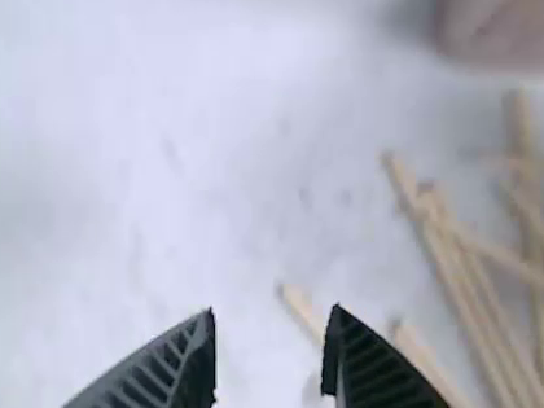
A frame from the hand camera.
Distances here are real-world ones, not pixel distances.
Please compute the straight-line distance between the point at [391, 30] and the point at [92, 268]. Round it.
Close to 17 centimetres.

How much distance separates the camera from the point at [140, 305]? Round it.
The camera is 27 centimetres from the point at [140, 305].

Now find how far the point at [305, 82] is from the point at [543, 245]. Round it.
About 13 centimetres, straight-line.

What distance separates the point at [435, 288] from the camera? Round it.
Around 26 centimetres.

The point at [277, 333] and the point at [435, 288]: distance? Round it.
Roughly 7 centimetres.

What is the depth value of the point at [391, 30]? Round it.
Approximately 26 centimetres.

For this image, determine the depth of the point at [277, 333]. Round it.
Looks like 26 centimetres.

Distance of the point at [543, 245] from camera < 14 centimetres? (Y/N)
N.

